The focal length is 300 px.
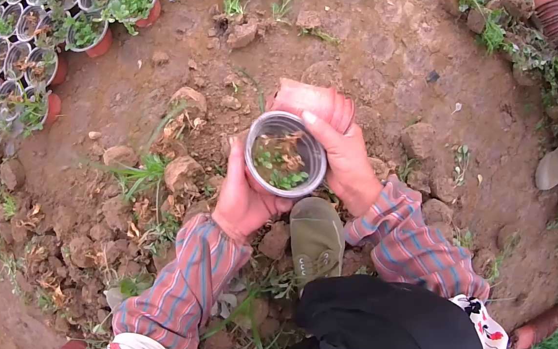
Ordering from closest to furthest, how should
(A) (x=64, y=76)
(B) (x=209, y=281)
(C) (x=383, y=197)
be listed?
(C) (x=383, y=197) → (B) (x=209, y=281) → (A) (x=64, y=76)

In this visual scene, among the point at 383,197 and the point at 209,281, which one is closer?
the point at 383,197

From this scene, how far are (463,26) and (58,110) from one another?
37.46 inches

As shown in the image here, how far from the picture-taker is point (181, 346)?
1.048ft

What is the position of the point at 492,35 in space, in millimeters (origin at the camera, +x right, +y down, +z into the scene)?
(489, -286, 482)

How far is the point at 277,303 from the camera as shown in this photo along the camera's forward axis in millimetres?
558

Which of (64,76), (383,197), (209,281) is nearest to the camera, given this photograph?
(383,197)

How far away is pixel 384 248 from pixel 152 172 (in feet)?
1.266

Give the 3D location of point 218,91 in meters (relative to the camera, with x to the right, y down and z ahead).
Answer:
(-0.112, -0.156, 0.536)

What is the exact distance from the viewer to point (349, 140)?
344 mm

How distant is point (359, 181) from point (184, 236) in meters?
0.227

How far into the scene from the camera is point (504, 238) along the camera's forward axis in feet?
1.851

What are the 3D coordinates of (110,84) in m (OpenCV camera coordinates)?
(-0.345, -0.183, 0.525)

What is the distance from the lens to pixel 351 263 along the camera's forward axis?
54.5cm

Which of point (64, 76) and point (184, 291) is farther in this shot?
point (64, 76)

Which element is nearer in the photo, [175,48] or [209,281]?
[209,281]

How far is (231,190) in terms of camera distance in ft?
1.188

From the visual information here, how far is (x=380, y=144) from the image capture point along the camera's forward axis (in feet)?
1.848

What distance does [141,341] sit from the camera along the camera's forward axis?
274mm

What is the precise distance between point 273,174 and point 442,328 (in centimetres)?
24.2

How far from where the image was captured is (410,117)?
0.562 metres

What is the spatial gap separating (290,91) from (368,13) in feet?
1.063

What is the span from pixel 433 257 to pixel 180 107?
0.446 metres
